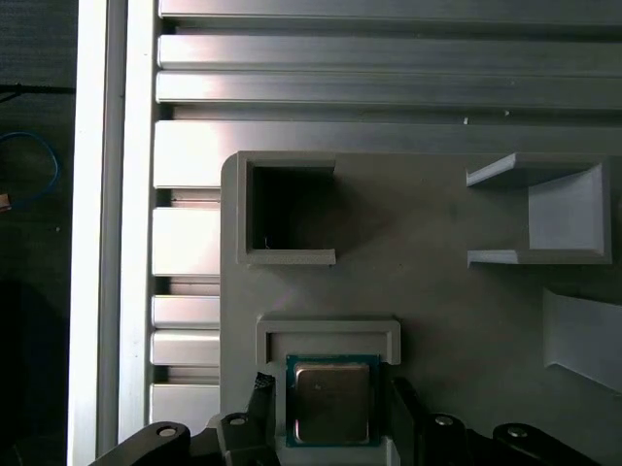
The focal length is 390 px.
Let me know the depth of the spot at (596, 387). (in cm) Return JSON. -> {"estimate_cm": 16.7}
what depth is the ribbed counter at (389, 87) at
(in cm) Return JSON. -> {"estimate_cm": 17.6}
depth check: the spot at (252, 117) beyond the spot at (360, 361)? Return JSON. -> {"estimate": true}
